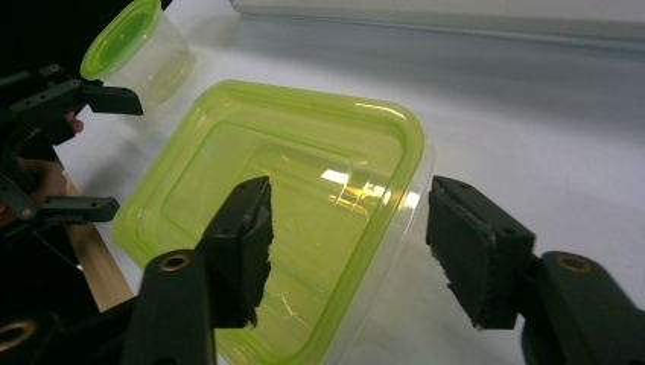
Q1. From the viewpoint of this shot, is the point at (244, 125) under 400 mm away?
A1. yes

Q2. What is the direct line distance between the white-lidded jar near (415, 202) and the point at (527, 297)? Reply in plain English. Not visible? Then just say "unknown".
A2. unknown

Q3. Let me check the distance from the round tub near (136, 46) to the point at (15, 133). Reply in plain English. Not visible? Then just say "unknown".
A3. Roughly 118 mm in a straight line.

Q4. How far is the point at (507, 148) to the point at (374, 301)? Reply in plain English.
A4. Around 93 mm.

